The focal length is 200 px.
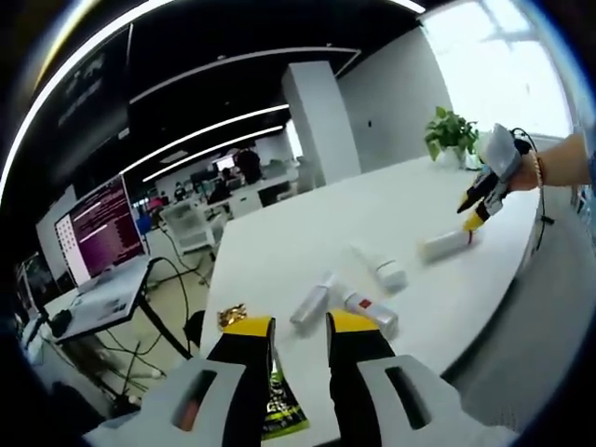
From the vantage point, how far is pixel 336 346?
0.246ft

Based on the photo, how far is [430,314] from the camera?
0.710 feet

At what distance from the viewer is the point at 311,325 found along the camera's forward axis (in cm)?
27.9

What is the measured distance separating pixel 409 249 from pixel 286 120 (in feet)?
17.900

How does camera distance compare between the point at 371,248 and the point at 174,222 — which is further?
the point at 174,222

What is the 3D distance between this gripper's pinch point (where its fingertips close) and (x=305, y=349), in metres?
0.172

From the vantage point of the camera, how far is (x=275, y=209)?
1099 millimetres

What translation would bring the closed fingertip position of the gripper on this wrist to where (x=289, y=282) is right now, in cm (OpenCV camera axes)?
(-2.5, 7.7, 28.6)

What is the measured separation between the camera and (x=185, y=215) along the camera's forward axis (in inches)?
69.68

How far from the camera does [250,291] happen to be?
41.8 centimetres

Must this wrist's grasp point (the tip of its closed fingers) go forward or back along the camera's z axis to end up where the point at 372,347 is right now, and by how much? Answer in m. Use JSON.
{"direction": "back", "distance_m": 0.056}

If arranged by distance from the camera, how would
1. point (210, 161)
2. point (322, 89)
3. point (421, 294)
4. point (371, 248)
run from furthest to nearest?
point (210, 161)
point (322, 89)
point (371, 248)
point (421, 294)

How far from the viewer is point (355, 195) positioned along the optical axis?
0.898m

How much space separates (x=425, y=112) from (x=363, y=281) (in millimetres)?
3040

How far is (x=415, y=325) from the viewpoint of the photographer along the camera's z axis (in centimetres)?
21.2

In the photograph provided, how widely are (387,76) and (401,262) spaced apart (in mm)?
3522

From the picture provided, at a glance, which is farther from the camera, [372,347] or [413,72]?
[413,72]

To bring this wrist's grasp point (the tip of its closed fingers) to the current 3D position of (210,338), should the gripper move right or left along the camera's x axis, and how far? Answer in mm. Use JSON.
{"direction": "left", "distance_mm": 165}

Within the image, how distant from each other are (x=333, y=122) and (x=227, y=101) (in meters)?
2.516

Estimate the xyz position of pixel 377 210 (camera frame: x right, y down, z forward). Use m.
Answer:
(0.258, -0.042, 0.637)

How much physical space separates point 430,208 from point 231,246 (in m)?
0.723

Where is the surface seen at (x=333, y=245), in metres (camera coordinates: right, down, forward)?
(0.083, 0.057, 0.509)

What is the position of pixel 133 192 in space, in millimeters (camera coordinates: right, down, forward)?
(-4474, -827, 3784)

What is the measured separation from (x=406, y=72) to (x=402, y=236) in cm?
316.8

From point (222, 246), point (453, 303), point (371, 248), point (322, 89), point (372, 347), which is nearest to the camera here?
point (372, 347)

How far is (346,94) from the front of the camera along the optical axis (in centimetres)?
359.4

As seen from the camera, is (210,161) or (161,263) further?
(210,161)
